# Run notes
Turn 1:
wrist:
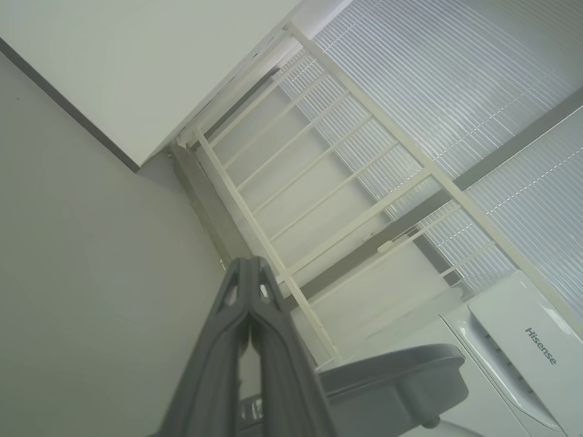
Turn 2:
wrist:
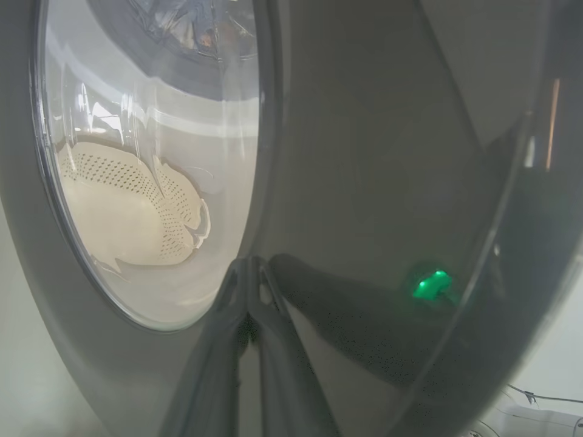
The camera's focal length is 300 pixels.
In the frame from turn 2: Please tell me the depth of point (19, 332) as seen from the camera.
Point (19, 332) has a depth from the camera of 17.1 inches.
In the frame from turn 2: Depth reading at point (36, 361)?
Along the camera's viewing axis, point (36, 361) is 17.2 inches out.
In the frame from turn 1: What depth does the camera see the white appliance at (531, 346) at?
The camera is separated from the white appliance at (531, 346) by 17.0 inches.
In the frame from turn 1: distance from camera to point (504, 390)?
Relative to the camera, point (504, 390) sits at a depth of 17.0 inches.
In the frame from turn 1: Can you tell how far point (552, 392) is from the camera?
The distance from the camera to point (552, 392) is 15.8 inches.
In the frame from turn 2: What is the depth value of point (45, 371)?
Measured from the camera, point (45, 371) is 17.3 inches away.
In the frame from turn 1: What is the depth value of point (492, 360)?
The distance from the camera to point (492, 360) is 17.7 inches.
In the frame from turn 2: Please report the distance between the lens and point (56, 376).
From where the picture was taken, point (56, 376) is about 17.6 inches away.
